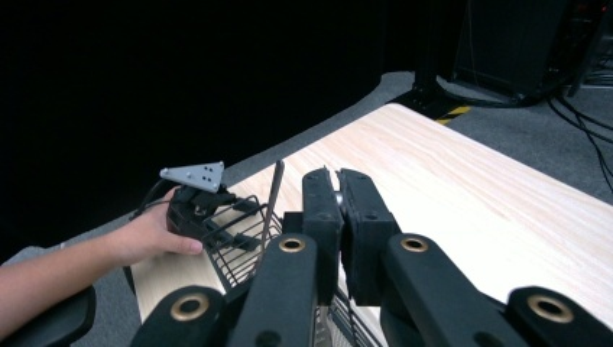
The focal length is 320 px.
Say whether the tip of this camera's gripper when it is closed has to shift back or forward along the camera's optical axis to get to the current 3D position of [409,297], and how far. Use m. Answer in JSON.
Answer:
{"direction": "back", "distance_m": 0.053}

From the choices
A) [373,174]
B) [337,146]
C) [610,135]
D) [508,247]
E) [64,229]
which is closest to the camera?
[508,247]

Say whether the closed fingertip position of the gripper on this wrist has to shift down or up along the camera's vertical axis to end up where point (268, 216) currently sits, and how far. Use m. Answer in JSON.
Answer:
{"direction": "down", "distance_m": 0.041}

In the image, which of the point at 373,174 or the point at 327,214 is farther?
the point at 373,174

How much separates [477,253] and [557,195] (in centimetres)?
16.2

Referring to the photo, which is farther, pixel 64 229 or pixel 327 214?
pixel 64 229

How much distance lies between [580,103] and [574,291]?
164.2 centimetres

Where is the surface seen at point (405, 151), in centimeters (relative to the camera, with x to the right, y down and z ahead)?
(18.2, -4.0, 57.6)

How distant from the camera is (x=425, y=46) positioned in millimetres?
1503

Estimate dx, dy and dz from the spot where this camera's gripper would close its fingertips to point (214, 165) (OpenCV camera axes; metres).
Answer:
(-0.135, -0.017, 0.321)

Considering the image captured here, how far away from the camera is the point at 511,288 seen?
365mm

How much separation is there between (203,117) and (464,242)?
3.063ft

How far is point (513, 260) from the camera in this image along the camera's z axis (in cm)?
38.9

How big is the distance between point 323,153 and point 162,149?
0.699 meters

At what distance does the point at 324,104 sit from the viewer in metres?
1.413

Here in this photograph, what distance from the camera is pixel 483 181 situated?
49.0 cm

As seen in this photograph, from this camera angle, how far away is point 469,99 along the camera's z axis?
5.496ft

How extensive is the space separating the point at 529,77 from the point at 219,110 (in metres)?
1.456

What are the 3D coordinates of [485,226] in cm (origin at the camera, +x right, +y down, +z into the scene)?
(24.7, 7.3, 43.2)

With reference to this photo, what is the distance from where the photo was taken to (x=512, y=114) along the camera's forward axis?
1.572 metres

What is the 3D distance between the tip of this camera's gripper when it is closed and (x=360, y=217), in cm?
3.4

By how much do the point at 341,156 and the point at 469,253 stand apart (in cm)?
27.3

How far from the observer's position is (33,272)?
0.367 meters

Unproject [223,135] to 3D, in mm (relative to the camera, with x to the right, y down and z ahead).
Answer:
(-311, -143, 1184)

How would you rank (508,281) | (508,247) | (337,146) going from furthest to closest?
(337,146), (508,247), (508,281)

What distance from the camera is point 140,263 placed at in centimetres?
48.8
